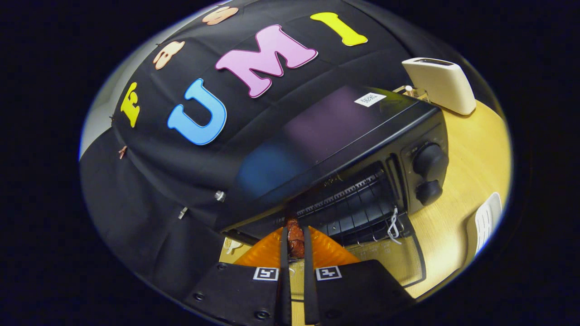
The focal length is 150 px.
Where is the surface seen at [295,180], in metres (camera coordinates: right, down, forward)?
(0.001, 0.013, 0.145)

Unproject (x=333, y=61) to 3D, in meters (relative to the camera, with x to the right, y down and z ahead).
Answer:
(0.163, -0.512, 0.439)

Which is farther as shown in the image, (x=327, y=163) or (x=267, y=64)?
(x=267, y=64)

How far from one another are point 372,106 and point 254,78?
553 millimetres

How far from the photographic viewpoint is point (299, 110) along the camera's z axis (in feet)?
1.900

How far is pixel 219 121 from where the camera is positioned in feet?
1.938

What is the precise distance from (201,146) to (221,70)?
0.445 metres

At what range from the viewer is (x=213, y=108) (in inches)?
21.59

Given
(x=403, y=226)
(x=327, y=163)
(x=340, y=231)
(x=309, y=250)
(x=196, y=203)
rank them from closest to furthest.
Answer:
(x=309, y=250)
(x=327, y=163)
(x=403, y=226)
(x=340, y=231)
(x=196, y=203)

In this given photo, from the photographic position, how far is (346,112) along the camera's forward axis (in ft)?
0.548

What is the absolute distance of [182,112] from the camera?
1.740 feet

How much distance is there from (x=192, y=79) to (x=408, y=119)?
31.25 inches

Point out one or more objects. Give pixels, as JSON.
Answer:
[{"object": "table", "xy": [471, 154]}, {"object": "black toaster oven", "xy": [344, 136]}, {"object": "cream-coloured toaster", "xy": [439, 83]}, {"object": "white tie", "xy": [393, 226]}]

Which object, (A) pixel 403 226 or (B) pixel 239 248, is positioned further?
(B) pixel 239 248

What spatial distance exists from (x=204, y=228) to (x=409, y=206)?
1.056 m

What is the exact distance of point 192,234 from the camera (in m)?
0.704

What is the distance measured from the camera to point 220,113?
22.37 inches

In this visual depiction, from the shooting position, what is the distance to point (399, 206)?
16.8cm
